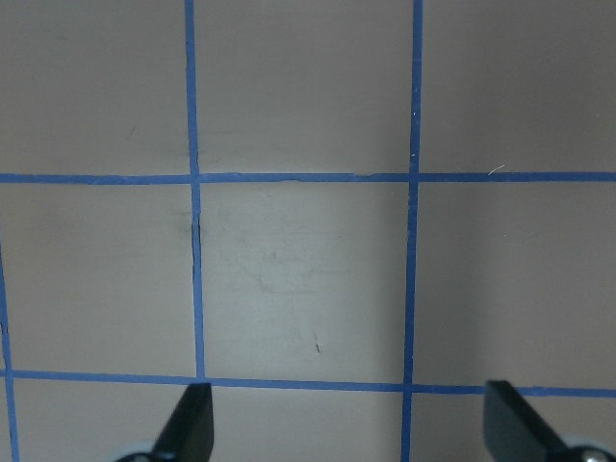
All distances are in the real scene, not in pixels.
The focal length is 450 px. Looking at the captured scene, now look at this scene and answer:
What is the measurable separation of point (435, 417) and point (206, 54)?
479 millimetres

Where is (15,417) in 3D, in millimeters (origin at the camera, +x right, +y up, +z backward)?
(-369, -233, -550)

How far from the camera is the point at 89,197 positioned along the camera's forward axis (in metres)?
0.509

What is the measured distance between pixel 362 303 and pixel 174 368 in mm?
235

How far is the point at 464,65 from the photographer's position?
1.518 feet

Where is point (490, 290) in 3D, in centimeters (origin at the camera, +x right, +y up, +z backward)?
(19.5, -6.6, -48.8)

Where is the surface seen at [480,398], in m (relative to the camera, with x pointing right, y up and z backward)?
(0.191, -0.191, -0.503)

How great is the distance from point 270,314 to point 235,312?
0.136 feet

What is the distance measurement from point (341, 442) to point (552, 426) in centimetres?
24.0

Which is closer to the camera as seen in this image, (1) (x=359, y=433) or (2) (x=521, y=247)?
(2) (x=521, y=247)

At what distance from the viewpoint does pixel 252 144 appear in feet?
1.602

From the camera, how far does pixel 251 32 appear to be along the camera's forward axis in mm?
474

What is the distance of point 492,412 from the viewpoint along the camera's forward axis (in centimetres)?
13.9

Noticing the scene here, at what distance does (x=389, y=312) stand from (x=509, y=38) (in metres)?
0.315

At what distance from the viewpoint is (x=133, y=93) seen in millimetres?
491

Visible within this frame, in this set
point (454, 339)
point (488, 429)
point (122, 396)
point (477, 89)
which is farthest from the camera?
point (122, 396)

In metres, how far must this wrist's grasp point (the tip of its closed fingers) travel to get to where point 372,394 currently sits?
0.379

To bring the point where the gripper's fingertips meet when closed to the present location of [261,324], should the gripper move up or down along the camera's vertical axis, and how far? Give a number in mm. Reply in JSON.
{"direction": "down", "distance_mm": 50}

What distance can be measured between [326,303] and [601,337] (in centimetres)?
30.2

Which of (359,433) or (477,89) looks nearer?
(477,89)

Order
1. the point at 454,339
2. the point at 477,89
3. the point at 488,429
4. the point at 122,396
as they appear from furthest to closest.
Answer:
the point at 122,396
the point at 454,339
the point at 477,89
the point at 488,429

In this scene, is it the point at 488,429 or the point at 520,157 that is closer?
the point at 488,429

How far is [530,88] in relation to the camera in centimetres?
46.1

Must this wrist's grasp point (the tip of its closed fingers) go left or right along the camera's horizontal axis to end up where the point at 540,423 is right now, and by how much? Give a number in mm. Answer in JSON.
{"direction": "right", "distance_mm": 48}

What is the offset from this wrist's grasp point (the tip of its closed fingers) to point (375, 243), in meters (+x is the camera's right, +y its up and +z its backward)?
(0.058, 0.043, -0.331)

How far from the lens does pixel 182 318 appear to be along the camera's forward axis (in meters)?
0.518

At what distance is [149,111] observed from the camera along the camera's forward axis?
49.2 cm
